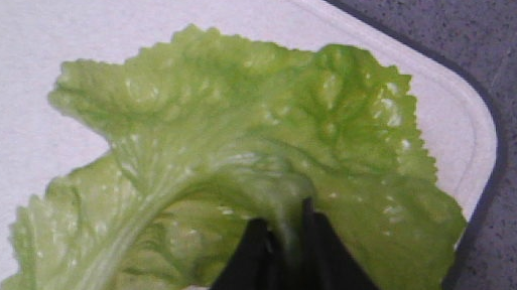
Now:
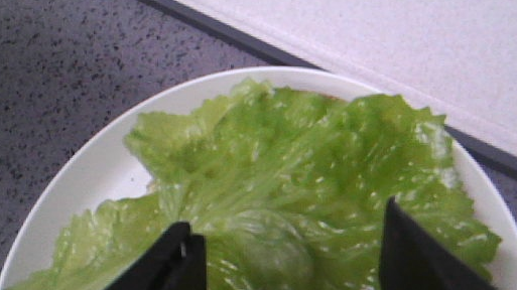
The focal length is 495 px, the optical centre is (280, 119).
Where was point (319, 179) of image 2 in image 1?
moved
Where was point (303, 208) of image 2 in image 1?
moved
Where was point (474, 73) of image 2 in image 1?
out of view
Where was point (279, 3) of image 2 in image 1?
out of view
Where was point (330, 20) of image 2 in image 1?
out of view
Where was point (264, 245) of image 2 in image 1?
moved
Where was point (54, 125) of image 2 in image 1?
out of view
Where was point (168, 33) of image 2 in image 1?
out of view
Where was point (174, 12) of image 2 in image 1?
out of view
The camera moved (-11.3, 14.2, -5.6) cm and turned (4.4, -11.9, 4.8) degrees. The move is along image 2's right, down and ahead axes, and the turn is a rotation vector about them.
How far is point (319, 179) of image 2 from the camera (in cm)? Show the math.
Same point in image 1: it moved, so can't triangulate
Depth by eye ≈ 16.5 cm
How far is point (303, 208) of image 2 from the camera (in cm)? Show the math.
Same point in image 1: it moved, so can't triangulate
Depth by eye ≈ 16.2 cm
